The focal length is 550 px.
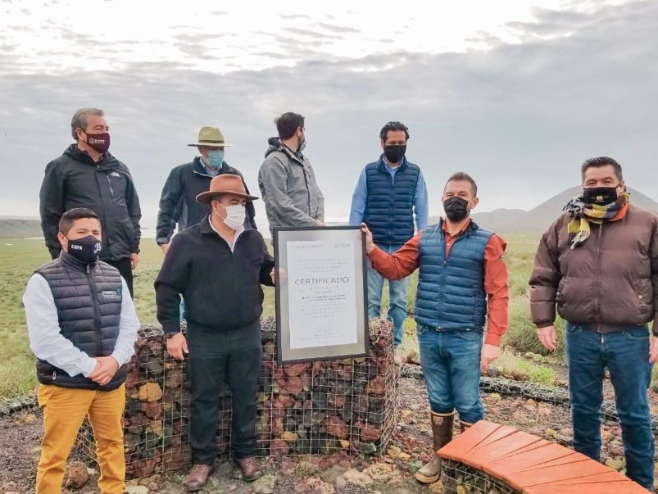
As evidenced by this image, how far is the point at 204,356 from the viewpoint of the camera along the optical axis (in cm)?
465

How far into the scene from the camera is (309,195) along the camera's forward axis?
618 centimetres

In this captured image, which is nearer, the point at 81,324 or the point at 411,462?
the point at 81,324

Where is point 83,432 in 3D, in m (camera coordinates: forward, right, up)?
(5.46, -2.47, -1.87)

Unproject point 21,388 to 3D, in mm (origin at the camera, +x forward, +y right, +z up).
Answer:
(7955, -4495, -2073)

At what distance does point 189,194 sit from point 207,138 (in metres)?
0.68

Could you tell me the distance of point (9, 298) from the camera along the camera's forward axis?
16399 mm

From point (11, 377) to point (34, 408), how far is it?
1464mm

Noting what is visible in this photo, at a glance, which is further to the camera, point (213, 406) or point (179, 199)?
point (179, 199)

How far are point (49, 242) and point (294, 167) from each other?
8.70 ft

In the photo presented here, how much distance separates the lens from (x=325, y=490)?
16.4 feet

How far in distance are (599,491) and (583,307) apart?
1472mm

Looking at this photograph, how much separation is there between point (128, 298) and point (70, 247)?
615 millimetres

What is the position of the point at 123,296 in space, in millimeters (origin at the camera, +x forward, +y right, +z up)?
(4190, -1576, -383)

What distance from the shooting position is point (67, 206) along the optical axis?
5577mm

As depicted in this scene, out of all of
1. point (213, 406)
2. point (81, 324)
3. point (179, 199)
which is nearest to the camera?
point (81, 324)

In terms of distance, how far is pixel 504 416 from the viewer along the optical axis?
728 centimetres

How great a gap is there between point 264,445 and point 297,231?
7.38 ft

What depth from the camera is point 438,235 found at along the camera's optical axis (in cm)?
479

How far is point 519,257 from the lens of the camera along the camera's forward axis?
106 feet

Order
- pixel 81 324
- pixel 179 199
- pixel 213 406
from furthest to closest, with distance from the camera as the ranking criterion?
1. pixel 179 199
2. pixel 213 406
3. pixel 81 324

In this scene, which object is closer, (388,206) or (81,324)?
(81,324)

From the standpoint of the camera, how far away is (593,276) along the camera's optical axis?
446cm
